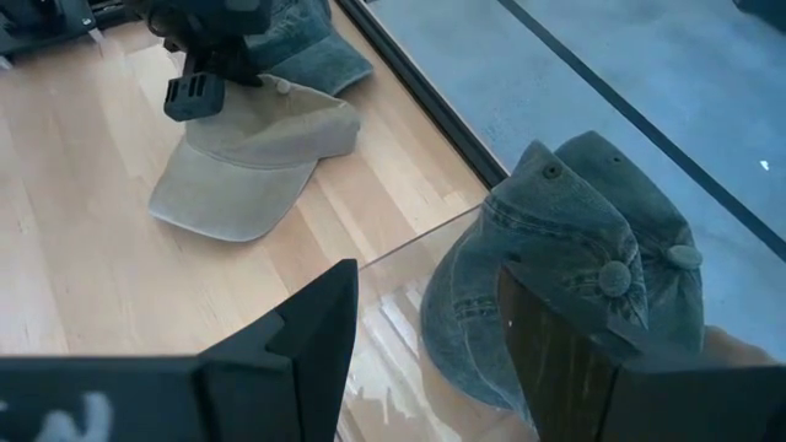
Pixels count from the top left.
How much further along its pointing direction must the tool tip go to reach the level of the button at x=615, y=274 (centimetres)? The axial distance from the jaws to the button at x=615, y=274 is 6.9 cm.
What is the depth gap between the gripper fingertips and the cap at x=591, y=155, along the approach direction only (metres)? For the fingertips to be even with the cap at x=591, y=155, the arm must advance 0.164 m.
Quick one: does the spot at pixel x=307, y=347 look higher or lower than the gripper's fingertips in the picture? In the picture, the spot at pixel x=307, y=347 appears lower than the gripper's fingertips.
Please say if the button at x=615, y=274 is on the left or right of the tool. From the hand's current position, the button at x=615, y=274 is to the right.
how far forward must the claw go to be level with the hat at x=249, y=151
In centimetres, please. The forward distance from the fingertips along the gripper's pointing direction to the hat at x=249, y=151 is 29.9 cm.
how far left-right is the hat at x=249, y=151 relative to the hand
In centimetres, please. To be in line with the hat at x=249, y=151, the fingertips should slide 15.3 cm left.
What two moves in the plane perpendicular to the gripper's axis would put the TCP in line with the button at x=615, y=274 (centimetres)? To center the button at x=615, y=274 on the tool axis, the gripper moves 9.3 cm right and 3.2 cm down.
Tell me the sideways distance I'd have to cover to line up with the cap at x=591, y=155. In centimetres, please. I need to move sideways to line up with the cap at x=591, y=155, and the move is 11.8 cm right.
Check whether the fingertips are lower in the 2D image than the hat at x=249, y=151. Yes.
